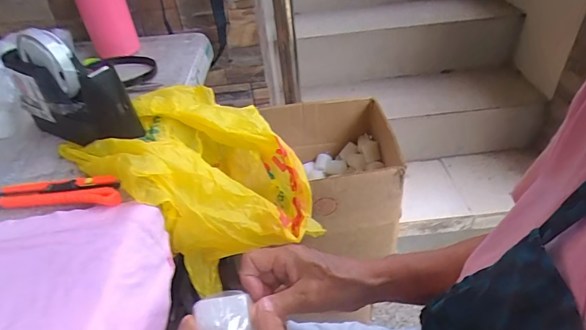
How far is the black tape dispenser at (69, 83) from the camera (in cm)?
46.9
